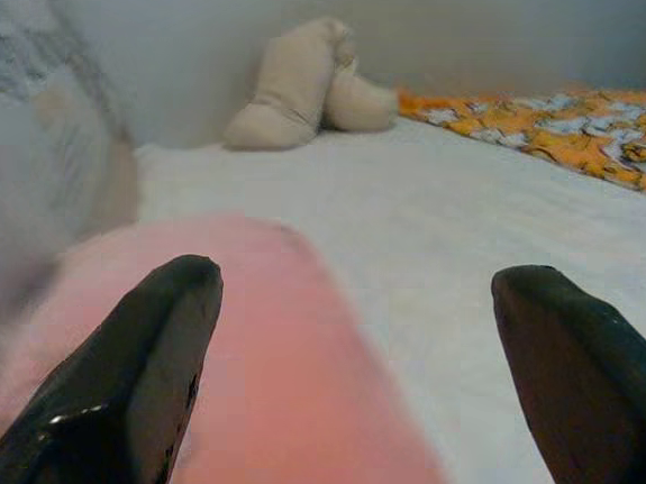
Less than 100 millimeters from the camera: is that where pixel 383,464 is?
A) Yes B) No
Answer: B
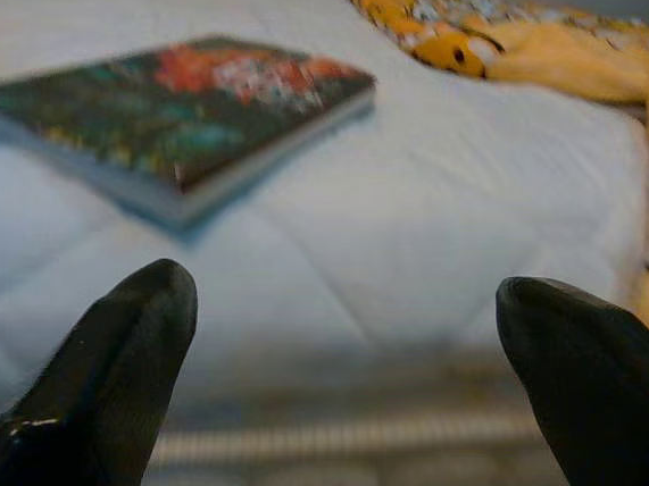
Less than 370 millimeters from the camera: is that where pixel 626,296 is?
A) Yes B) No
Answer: A
